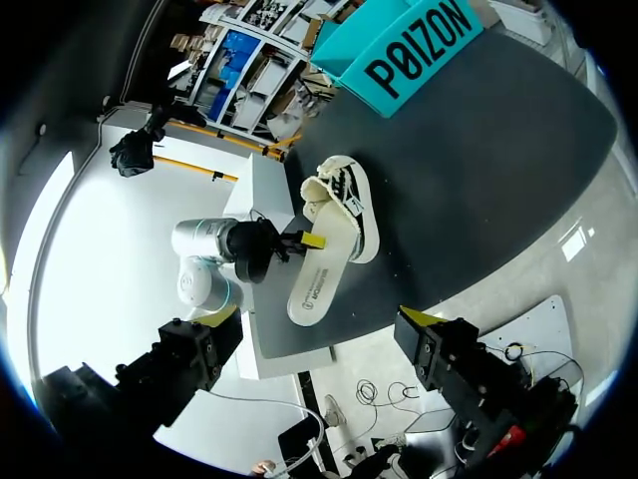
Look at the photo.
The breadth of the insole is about 67 mm.
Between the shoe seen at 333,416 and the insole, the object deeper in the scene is the shoe.
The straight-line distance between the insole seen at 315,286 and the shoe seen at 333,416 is 1574 mm.
